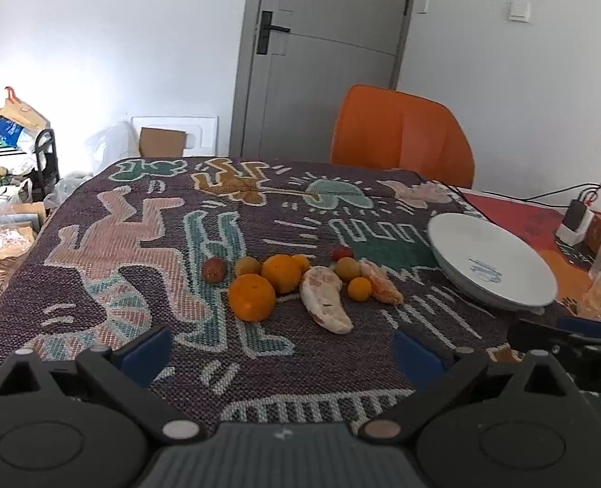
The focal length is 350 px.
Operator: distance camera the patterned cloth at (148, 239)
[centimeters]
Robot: Its depth is about 36.7 cm.
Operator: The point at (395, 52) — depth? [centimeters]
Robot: About 168.5 cm from the camera.
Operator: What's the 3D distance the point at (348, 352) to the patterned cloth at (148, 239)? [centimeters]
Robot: Around 25.2 cm.
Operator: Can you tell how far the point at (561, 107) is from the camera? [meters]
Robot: Maybe 0.803 m.
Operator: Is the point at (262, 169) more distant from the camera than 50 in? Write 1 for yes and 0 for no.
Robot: 0
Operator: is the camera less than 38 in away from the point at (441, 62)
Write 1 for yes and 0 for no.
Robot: 0
